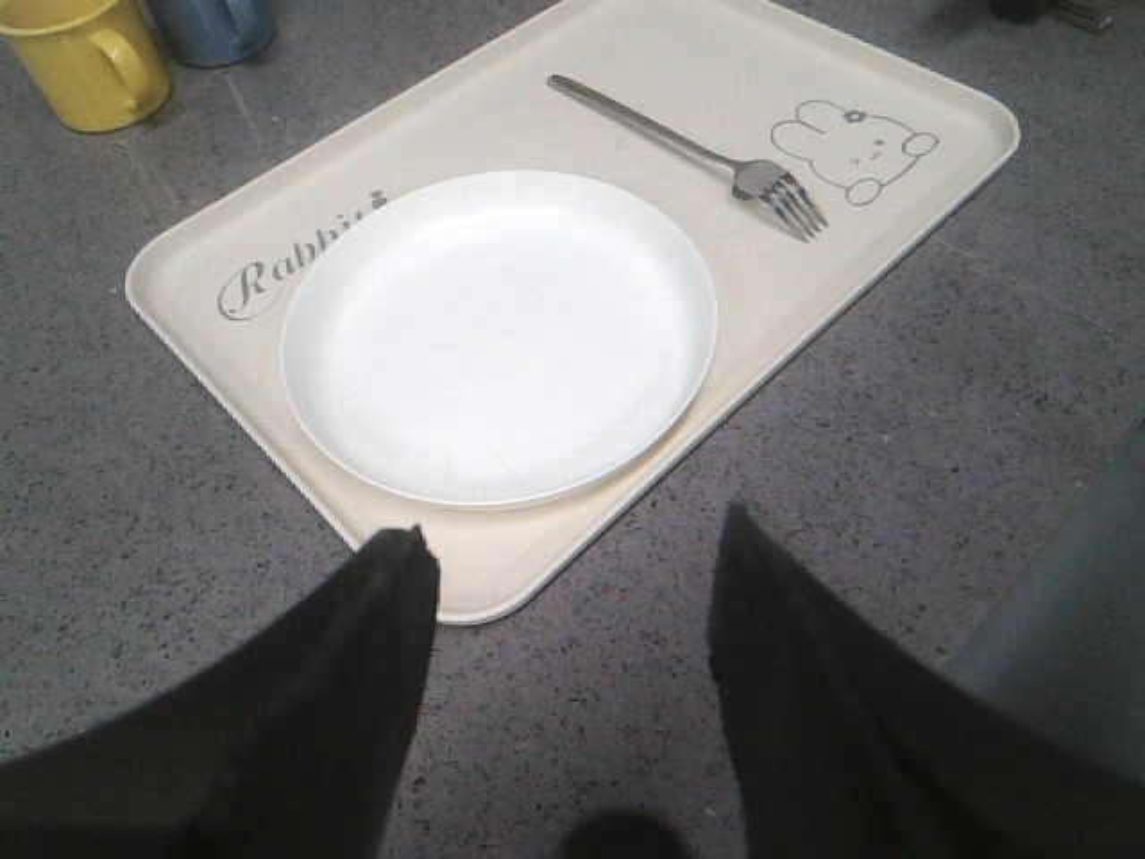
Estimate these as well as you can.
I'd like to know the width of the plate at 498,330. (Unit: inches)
7.2
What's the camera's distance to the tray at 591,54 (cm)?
51.4
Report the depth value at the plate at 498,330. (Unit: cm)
38.8
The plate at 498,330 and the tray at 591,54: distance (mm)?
216
